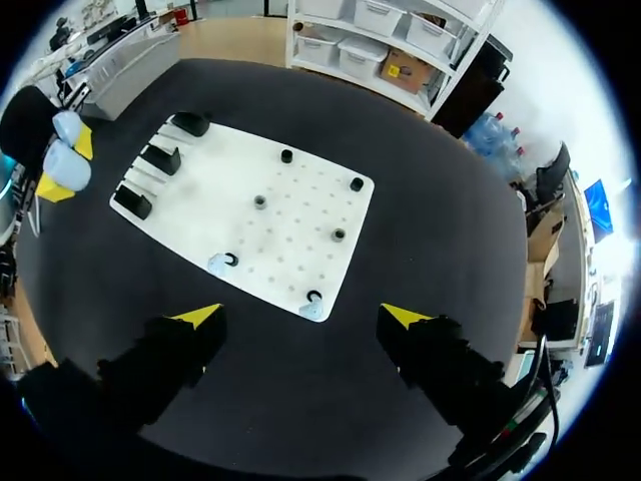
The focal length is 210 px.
<question>From this vantage point, how far off is point 369,133?</question>
<answer>Approximately 25.3 cm</answer>
<question>Depth to point 169,95, please.</question>
<answer>Approximately 25.5 cm</answer>
<question>Which has more distance from the camera: point 255,367 or point 167,109?</question>
<answer>Point 167,109</answer>
<question>Can you tell me whether point 382,126 or point 438,285 is closer to the camera?</question>
<answer>Point 438,285</answer>
<question>Find the real distance, not the image one, between point 422,248 and point 167,109.</question>
<answer>Approximately 41.6 cm</answer>
<question>Along the viewing direction, how far away is point 422,248?</question>
<answer>Approximately 21.2 cm</answer>
